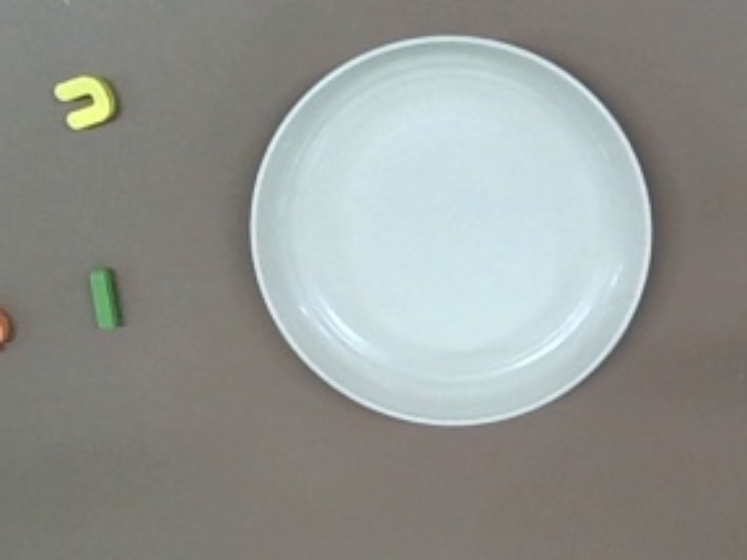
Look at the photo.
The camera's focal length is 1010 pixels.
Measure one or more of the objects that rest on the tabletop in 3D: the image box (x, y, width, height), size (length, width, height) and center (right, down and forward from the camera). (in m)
white plate: [252, 36, 399, 389]; [0.193, 0.192, 0.018]; [0.040, -0.022, 0.513] m

